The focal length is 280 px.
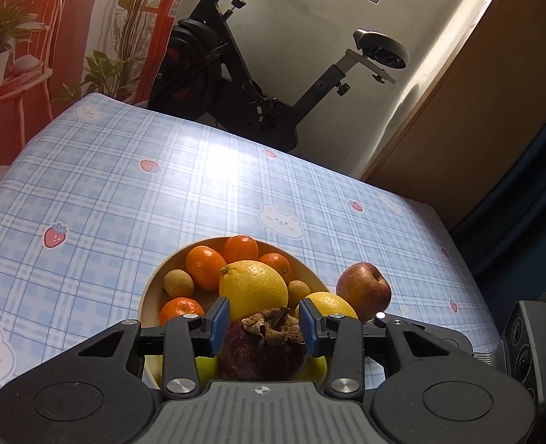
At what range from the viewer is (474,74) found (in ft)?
1.57

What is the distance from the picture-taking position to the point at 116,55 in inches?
26.29

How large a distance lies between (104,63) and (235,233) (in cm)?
76.8

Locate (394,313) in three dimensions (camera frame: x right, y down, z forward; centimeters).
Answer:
(17.1, 12.6, 35.0)

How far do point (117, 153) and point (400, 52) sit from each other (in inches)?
33.23

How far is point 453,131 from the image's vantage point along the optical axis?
0.58 meters

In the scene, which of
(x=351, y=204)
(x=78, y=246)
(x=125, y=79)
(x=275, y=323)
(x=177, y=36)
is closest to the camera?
(x=275, y=323)

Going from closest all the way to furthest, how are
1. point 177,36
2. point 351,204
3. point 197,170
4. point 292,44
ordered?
point 197,170 < point 351,204 < point 177,36 < point 292,44

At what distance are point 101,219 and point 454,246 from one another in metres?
0.75

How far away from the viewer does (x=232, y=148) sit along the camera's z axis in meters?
0.45

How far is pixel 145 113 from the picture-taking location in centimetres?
43.2

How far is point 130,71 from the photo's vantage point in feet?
2.56

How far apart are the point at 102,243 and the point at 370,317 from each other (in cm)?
29.0

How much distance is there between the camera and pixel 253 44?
1.18 metres

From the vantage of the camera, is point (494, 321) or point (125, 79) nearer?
point (494, 321)

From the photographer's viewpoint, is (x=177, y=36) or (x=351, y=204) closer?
(x=351, y=204)

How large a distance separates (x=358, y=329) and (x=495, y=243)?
784 mm

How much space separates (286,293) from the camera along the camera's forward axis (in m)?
0.23

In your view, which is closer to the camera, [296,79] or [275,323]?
[275,323]

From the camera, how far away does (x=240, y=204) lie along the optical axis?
1.198 feet

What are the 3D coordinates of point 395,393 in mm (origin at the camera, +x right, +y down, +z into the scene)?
(31, 42, 55)

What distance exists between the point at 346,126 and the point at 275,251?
111.3cm

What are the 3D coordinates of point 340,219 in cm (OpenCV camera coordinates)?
(10.9, -0.5, 44.6)
